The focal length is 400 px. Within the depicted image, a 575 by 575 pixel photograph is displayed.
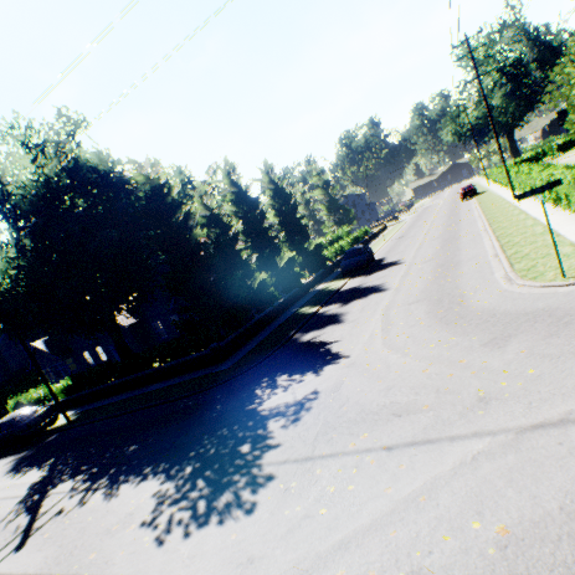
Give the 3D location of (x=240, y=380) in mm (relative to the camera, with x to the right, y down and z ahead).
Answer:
(-1744, 3491, 14333)

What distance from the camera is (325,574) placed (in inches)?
175

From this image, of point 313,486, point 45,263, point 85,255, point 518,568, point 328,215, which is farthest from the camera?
point 328,215

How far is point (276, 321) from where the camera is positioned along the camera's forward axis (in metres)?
23.3

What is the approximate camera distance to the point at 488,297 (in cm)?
1188

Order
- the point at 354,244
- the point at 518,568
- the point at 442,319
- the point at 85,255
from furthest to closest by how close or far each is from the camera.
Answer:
the point at 354,244, the point at 85,255, the point at 442,319, the point at 518,568

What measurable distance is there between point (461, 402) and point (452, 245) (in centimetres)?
1837

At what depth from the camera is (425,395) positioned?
25.3 ft

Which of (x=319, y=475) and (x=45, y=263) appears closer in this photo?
(x=319, y=475)

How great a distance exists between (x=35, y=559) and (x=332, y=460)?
6.61 m

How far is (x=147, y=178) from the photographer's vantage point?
20529mm

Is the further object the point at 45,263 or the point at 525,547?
the point at 45,263

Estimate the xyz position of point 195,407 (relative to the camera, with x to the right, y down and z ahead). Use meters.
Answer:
(-3.19, 4.22, 13.33)

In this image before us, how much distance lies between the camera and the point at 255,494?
670cm

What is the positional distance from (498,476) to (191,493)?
569 centimetres

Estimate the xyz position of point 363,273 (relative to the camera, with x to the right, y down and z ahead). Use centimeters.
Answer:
(521, -78, 2773)

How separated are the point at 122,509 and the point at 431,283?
1367 cm

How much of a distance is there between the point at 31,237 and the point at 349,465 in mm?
22298

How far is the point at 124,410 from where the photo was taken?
17167 millimetres

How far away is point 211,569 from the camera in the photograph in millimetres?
5281

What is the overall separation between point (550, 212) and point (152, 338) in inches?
1139

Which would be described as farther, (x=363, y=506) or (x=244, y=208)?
(x=244, y=208)

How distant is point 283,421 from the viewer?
9255 mm
